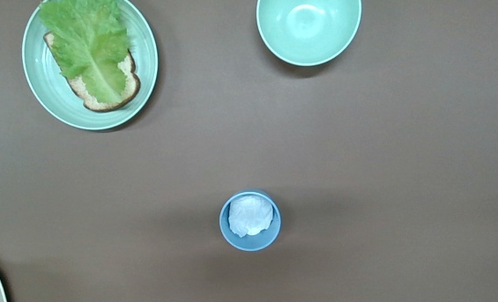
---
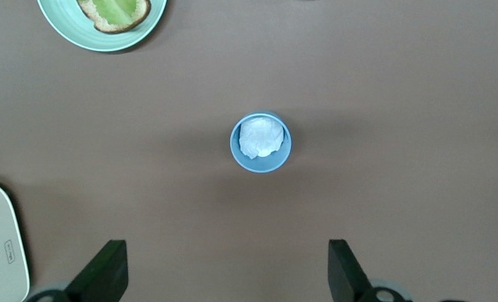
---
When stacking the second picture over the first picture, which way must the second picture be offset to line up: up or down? down
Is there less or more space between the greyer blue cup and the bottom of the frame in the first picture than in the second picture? less
